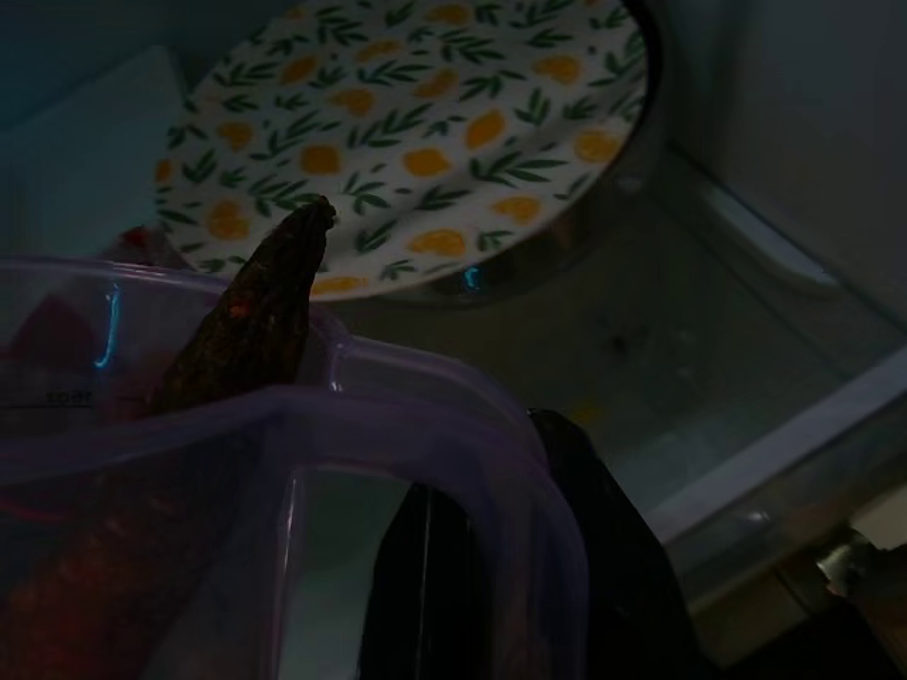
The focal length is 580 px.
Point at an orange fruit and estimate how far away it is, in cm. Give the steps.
Position in the image: (442, 241)
Endpoints: (410, 242), (464, 242)
Apparent span = 464 − 410 = 54 px
True span ≈ 1.7 cm
Distance = focal length × true span ÷ apparent span = 580 × 1.7 ÷ 54 = 18.3 cm
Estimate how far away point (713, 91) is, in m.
0.207
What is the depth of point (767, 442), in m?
0.182
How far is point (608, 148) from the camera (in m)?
0.176
